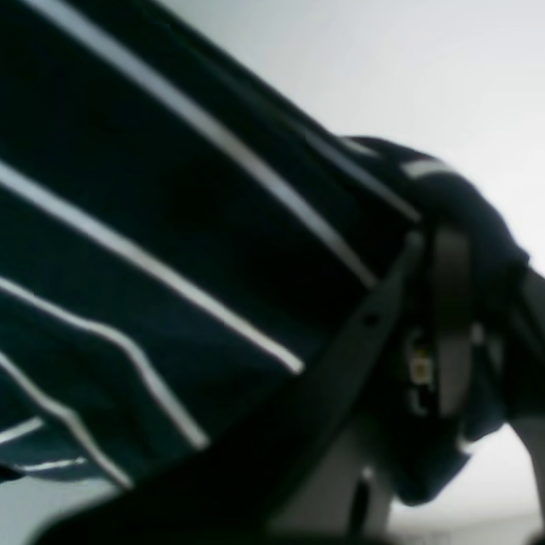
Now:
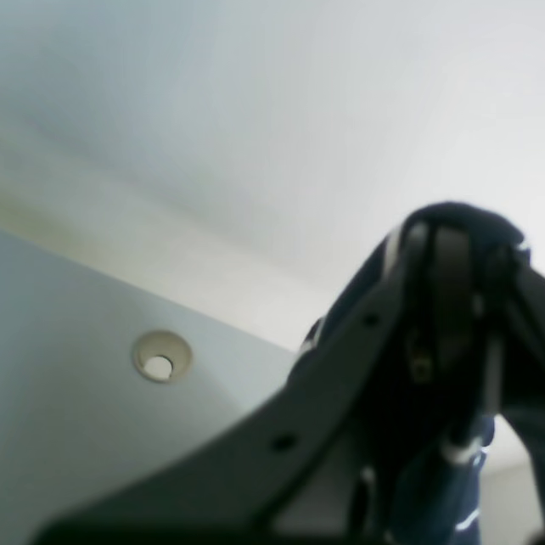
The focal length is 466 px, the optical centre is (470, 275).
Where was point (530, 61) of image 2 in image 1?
out of view
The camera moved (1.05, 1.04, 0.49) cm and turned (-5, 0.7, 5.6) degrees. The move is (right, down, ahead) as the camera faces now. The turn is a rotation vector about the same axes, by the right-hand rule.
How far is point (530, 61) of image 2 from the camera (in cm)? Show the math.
Match in image 1: out of view, so can't triangulate
Depth ≈ 51.1 cm
